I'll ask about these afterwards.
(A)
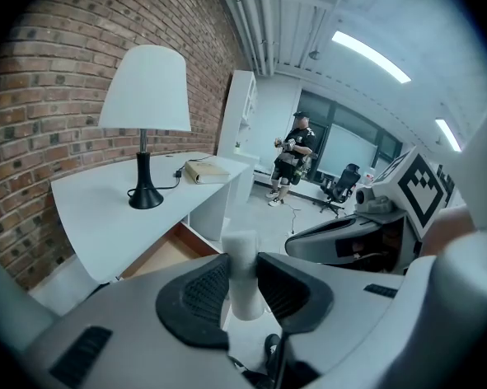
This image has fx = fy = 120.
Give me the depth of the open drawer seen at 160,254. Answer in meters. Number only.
0.38
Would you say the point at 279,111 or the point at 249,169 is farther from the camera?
point at 279,111
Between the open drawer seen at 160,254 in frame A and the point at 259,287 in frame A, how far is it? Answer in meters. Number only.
0.45
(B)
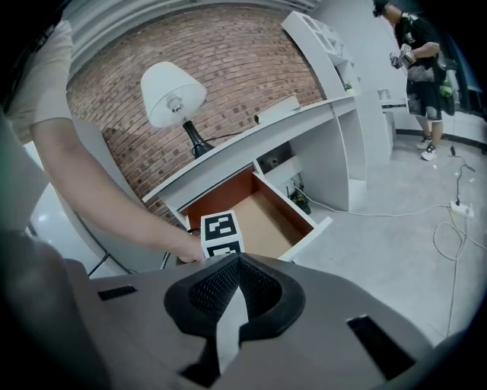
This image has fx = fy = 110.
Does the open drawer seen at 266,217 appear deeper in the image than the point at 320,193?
No
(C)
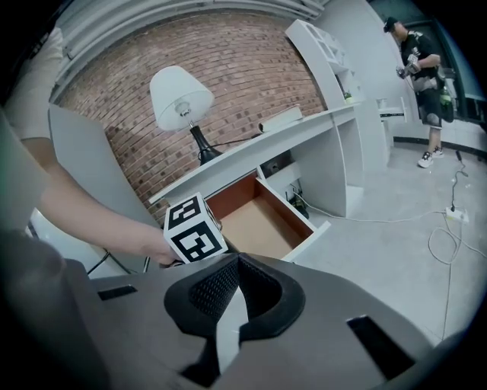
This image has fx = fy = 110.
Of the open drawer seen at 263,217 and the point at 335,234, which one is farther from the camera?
point at 335,234
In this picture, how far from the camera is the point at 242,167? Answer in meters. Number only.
0.37
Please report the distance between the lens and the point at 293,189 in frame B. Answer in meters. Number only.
1.02
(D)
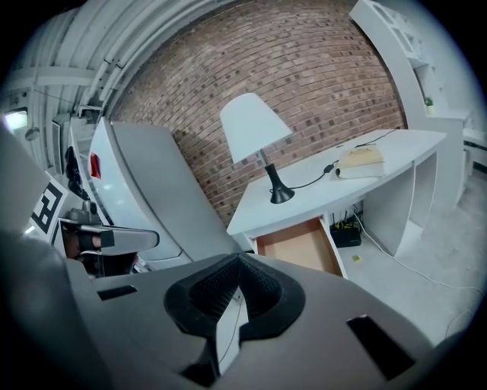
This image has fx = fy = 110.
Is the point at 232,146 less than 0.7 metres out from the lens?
Yes
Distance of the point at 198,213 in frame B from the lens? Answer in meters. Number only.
0.40
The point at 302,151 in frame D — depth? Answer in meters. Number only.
0.77
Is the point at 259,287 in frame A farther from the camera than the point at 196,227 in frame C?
No
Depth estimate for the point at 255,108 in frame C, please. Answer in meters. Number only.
0.84
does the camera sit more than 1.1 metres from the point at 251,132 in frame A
Yes
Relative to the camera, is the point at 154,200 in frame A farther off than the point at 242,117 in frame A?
No
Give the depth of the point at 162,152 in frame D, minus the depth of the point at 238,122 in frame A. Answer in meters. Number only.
-0.87
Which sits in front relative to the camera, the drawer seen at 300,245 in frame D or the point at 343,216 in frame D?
drawer seen at 300,245 in frame D
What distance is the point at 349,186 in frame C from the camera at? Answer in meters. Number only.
0.78
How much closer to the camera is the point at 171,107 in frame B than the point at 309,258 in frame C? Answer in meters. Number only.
0.32
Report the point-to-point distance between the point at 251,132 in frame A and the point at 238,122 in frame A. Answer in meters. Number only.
1.28
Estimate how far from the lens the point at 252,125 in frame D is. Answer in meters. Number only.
0.28
